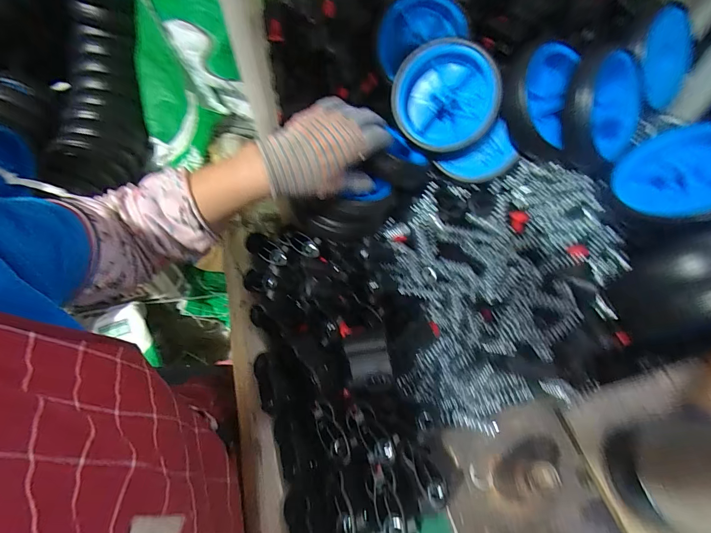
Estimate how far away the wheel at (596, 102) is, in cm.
39.7
